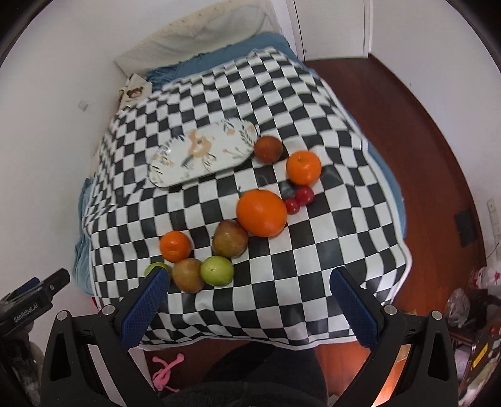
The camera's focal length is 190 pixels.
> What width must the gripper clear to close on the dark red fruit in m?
approx. 0.056 meters
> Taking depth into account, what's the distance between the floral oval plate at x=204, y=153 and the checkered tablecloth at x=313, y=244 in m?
approx. 0.313 meters
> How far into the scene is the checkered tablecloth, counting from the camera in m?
approx. 0.296 meters
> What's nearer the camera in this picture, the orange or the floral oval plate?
the orange
